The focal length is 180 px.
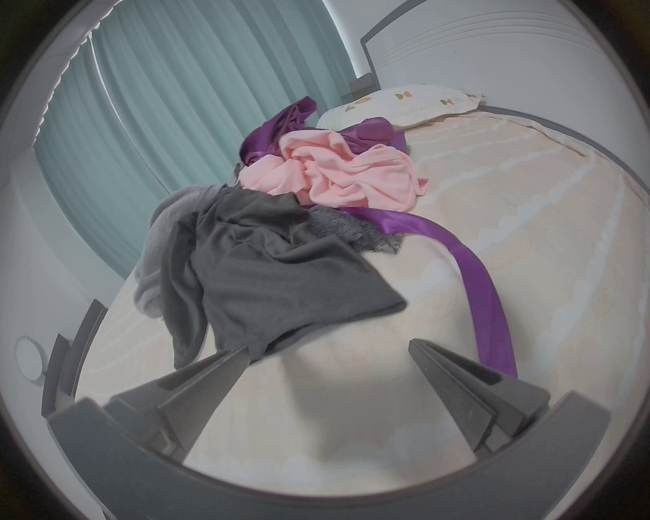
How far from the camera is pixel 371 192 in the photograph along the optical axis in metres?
0.150

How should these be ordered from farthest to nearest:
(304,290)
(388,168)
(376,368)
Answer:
(388,168) → (304,290) → (376,368)

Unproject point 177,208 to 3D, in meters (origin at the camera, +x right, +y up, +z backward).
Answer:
(-0.231, 0.082, -0.220)

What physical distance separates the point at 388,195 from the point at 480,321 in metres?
0.120

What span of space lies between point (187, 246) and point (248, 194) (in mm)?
115

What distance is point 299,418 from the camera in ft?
0.249

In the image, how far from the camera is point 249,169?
0.202m

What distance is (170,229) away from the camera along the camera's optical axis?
0.215 m

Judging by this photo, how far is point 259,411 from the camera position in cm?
8.4

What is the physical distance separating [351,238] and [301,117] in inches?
7.30

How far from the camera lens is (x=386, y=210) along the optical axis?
0.128 metres

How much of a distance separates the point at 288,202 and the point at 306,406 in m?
0.162

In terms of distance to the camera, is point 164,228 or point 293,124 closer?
point 293,124

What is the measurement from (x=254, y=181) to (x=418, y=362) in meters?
0.239

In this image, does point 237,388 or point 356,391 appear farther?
point 237,388

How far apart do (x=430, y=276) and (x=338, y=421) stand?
10.1 cm

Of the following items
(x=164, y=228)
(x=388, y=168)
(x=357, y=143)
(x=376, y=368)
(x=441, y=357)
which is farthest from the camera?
(x=164, y=228)

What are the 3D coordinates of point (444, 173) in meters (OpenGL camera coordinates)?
(0.143, 0.103, -0.171)

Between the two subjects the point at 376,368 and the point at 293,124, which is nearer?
the point at 376,368

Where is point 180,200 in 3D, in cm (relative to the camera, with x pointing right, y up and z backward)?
(-23.2, 9.7, -22.5)

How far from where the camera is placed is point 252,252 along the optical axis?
15.8 cm

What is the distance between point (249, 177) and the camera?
8.08 inches

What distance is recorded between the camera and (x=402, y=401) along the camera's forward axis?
0.066m
